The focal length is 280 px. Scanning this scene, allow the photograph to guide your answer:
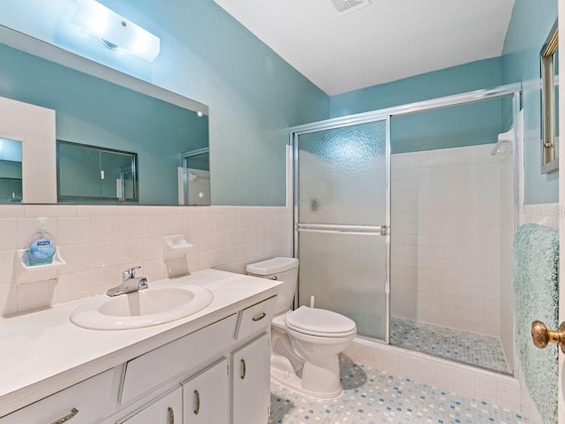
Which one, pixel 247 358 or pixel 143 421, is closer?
pixel 143 421

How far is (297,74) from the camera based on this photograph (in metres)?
2.55

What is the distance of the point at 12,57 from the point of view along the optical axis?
104cm

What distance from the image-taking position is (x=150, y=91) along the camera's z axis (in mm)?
1448

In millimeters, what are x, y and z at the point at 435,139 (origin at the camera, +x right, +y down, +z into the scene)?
(1452, -685, 2532)

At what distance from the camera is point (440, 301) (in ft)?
8.35

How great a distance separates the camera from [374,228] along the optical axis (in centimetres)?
207

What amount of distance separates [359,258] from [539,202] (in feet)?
3.91

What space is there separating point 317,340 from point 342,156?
139 centimetres

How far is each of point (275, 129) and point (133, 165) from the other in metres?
1.24

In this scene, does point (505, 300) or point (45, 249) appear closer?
point (45, 249)

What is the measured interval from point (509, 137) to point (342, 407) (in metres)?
1.98

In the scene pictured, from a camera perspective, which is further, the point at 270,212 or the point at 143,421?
the point at 270,212

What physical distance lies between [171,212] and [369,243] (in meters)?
1.43

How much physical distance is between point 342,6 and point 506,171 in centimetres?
165

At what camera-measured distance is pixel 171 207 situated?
4.93 ft

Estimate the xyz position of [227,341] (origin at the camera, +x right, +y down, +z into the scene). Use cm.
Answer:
(-22, 53, 113)

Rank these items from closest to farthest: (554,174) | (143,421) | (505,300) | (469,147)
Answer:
(143,421) → (554,174) → (505,300) → (469,147)

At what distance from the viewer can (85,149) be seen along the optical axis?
1.22 m

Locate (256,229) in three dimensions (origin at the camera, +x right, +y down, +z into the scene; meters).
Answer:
(-0.19, 0.13, 2.08)

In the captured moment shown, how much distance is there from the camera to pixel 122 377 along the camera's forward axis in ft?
2.58

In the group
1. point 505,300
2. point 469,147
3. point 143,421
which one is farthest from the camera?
point 469,147

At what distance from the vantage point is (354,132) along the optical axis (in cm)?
216
